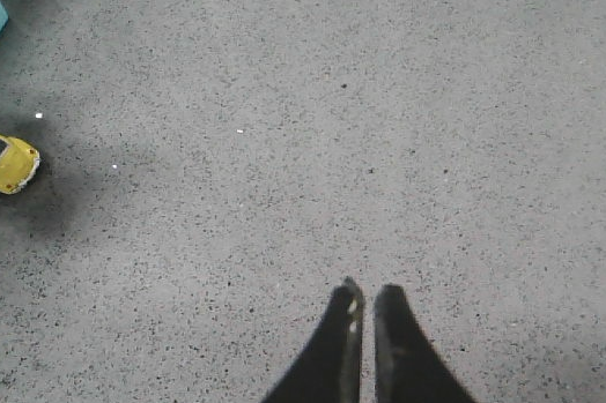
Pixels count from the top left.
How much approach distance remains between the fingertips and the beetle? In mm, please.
318 millimeters.
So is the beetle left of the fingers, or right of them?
Left.
